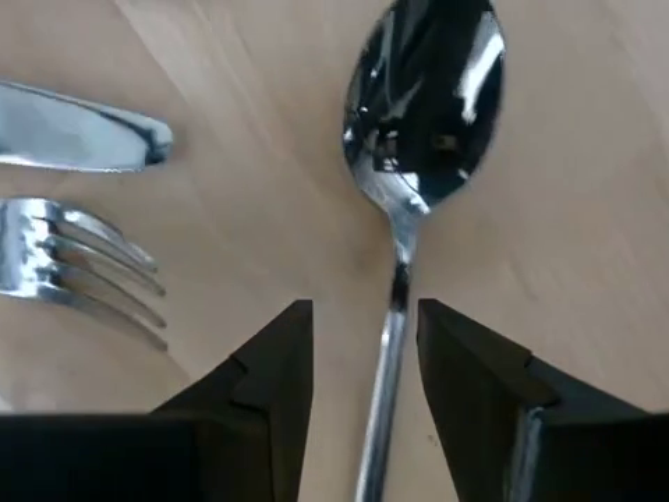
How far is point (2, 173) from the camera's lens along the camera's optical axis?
112 mm

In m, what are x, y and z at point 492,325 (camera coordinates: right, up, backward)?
(0.045, -0.021, -0.131)

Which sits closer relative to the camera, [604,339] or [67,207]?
[67,207]

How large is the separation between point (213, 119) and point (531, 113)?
0.264ft

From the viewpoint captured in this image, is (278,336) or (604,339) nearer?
(278,336)

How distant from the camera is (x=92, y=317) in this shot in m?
0.12

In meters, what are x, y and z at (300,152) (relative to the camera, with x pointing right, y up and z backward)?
(-0.009, 0.025, -0.115)

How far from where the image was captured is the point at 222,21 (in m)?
0.11

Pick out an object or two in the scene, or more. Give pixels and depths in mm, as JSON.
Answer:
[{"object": "spoon", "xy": [414, 119], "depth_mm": 101}, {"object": "knife blade", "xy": [10, 128], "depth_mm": 107}, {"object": "fork", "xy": [43, 258], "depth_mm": 115}]

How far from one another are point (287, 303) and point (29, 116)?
0.260 ft

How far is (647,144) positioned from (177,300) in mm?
132

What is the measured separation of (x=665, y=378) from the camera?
139 mm

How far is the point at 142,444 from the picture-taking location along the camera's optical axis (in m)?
0.03

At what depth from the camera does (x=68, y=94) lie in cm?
10.8

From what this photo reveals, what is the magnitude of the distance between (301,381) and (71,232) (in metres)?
0.07

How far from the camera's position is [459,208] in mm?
122

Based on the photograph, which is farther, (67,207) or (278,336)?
(67,207)

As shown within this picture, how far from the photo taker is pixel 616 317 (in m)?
0.13
